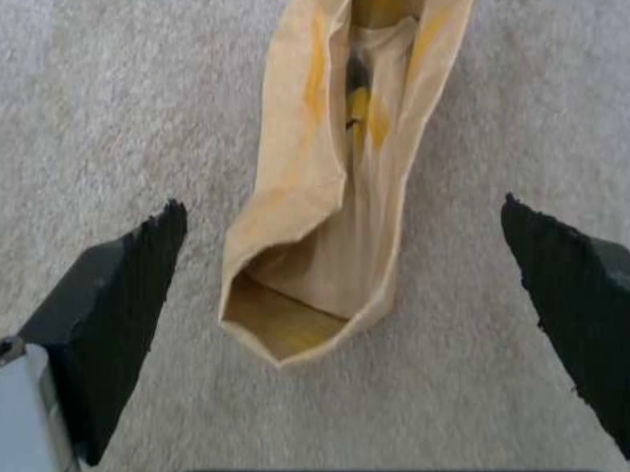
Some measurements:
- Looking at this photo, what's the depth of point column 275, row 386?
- 18.6 cm
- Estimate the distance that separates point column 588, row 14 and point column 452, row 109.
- 7.5 cm
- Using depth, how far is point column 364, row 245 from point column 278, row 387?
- 6.5 cm
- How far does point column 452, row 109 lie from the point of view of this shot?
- 19.5 cm
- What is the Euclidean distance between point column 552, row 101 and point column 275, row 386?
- 16.7 cm
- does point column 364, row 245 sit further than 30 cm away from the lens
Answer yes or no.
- no
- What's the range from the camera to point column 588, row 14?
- 18.8 cm
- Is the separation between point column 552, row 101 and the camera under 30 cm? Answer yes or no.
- yes
